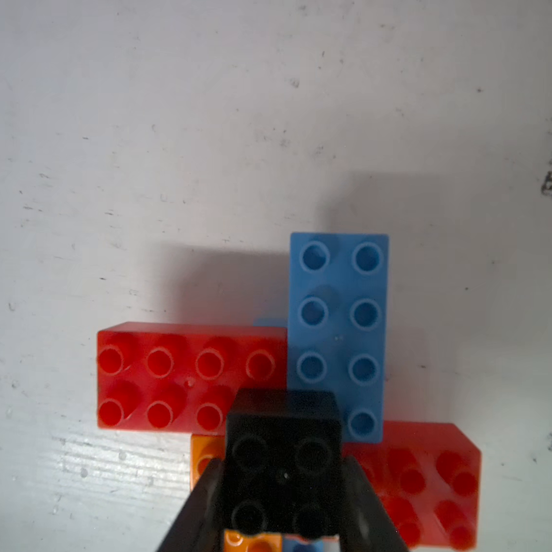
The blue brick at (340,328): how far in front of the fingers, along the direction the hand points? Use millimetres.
24 mm

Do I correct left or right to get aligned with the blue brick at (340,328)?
right

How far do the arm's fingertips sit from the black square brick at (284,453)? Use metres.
0.017 m

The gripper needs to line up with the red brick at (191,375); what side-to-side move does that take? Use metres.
left 0.031 m

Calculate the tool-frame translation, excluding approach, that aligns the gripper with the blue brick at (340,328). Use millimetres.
right 18 mm; up 32 mm

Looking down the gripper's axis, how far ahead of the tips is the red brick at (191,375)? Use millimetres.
23 mm

